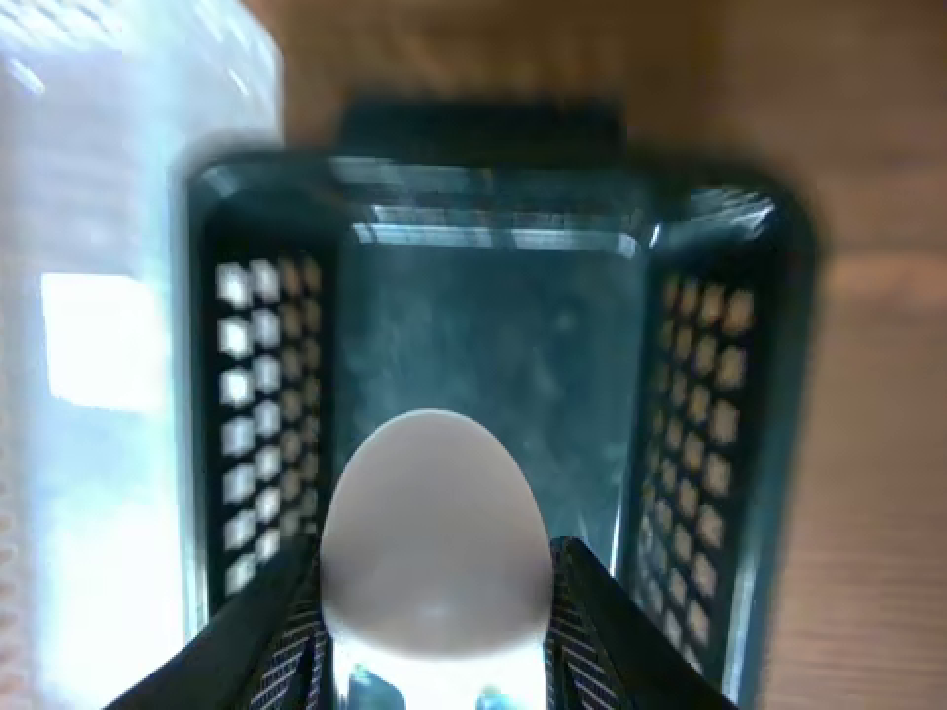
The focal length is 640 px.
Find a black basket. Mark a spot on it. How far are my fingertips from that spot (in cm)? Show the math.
Where the fingertips would meet: pixel (430, 587), depth ≈ 9.5 cm
Black basket: pixel (545, 283), depth ≈ 19.8 cm
Forward = object depth - fingertip depth = 19.8 - 9.5 = 10.3 cm
Right of the fingertips ≈ 3.5 cm
Down from the fingertips ≈ -5.6 cm
Total distance = √(forward² + right² + down²) = √(10.3² + 3.5² + (-5.6)²) = 12.2 cm
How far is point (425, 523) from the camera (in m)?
0.084
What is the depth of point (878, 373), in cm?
19.7
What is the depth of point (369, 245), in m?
0.203
